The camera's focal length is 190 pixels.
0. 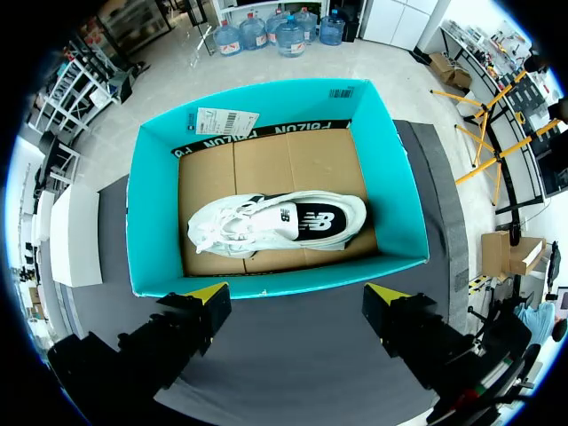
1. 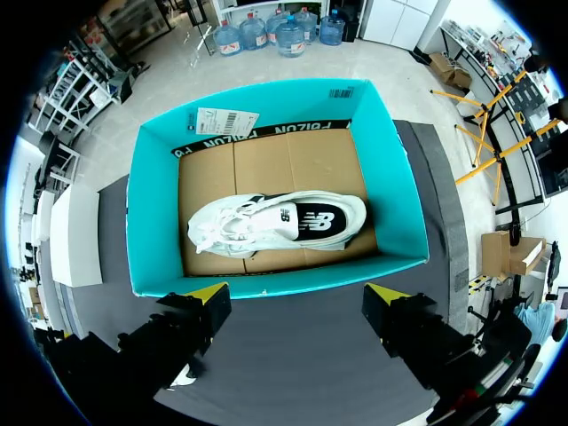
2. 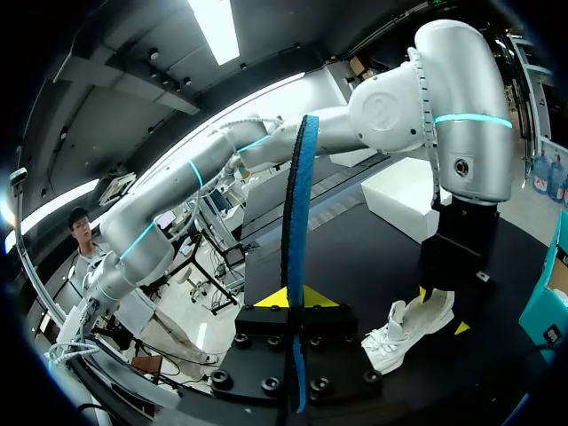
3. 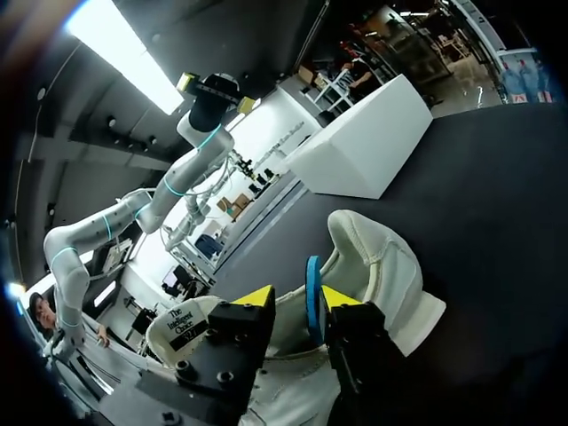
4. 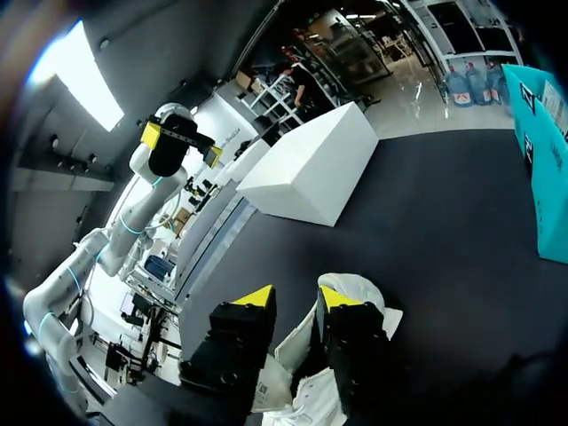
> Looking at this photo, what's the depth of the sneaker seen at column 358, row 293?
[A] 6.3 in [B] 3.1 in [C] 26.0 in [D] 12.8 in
[A] 6.3 in
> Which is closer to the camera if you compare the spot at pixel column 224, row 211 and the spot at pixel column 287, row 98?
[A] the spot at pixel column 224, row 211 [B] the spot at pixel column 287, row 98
[A] the spot at pixel column 224, row 211
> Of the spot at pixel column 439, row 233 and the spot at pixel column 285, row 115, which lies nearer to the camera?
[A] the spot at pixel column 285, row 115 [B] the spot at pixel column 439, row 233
[B] the spot at pixel column 439, row 233
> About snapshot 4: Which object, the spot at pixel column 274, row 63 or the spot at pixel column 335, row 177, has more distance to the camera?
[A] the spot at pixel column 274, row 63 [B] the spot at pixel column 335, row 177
[A] the spot at pixel column 274, row 63
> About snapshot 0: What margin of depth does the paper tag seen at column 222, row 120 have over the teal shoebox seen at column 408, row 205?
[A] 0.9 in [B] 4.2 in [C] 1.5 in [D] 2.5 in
[D] 2.5 in
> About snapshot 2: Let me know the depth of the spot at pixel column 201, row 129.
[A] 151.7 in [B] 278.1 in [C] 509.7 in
[A] 151.7 in
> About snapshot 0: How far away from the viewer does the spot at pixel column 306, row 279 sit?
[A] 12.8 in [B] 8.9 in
[B] 8.9 in
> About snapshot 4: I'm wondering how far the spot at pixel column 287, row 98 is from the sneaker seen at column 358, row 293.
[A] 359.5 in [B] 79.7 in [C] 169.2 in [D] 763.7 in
[C] 169.2 in
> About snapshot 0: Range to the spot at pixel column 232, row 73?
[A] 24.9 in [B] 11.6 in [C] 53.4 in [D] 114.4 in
[C] 53.4 in
